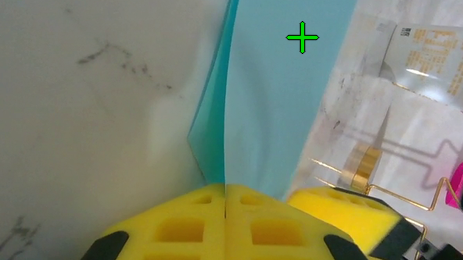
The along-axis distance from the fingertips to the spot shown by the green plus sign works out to 53 millimeters.
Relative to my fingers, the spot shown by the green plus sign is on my right.
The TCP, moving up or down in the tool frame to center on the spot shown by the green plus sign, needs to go 36 millimeters up.
